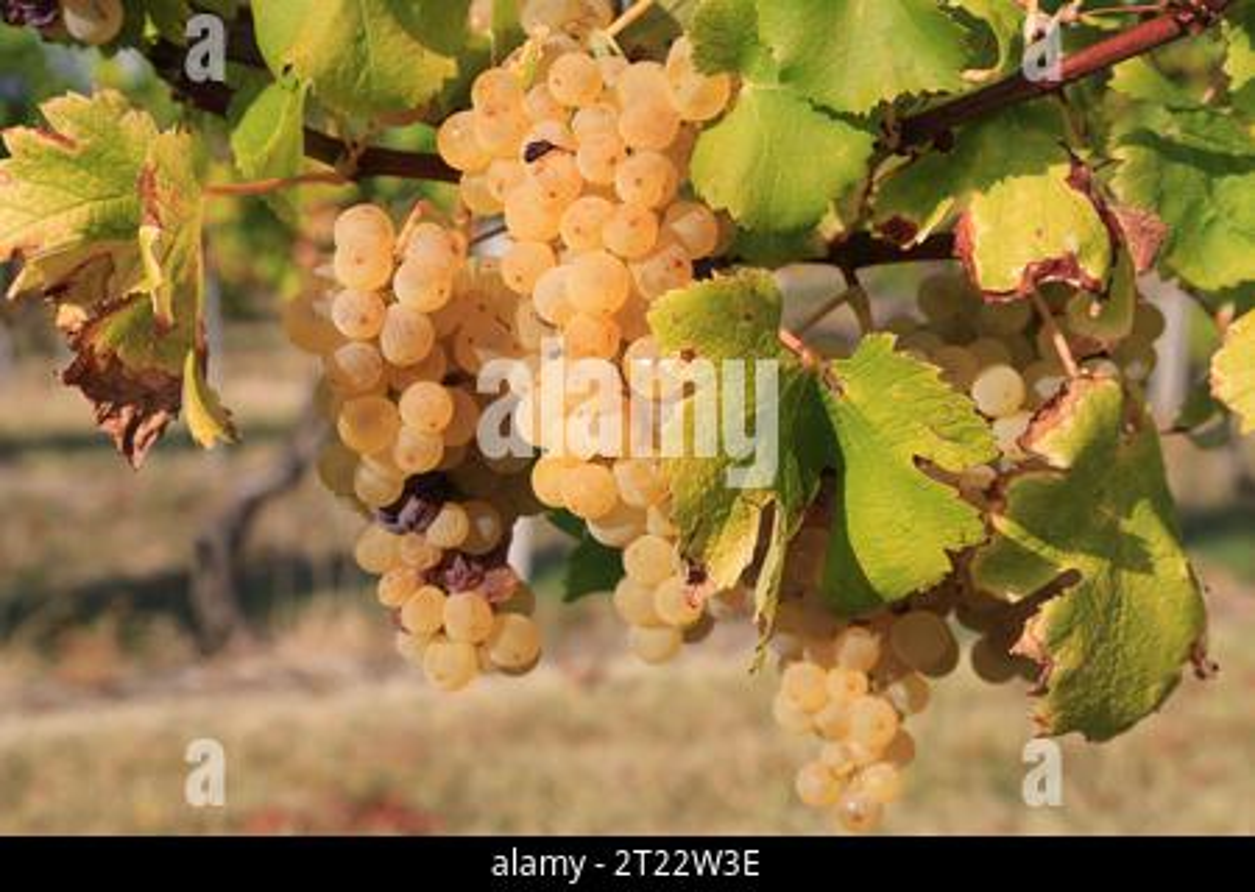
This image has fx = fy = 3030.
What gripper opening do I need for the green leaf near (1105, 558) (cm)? 6 cm
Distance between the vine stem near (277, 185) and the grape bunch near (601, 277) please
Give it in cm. 10 cm
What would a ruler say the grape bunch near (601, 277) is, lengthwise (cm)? 18 cm
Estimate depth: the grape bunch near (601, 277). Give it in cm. 80 cm
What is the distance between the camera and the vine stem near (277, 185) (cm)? 82 cm
